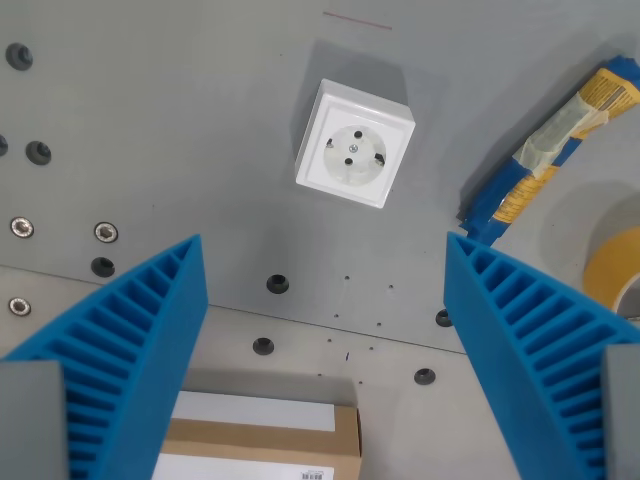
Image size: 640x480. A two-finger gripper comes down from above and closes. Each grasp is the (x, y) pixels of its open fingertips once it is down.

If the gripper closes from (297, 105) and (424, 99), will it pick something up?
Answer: Yes

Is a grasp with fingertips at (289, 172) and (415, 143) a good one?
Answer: Yes

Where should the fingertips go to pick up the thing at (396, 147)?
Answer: [[293, 122], [409, 159]]

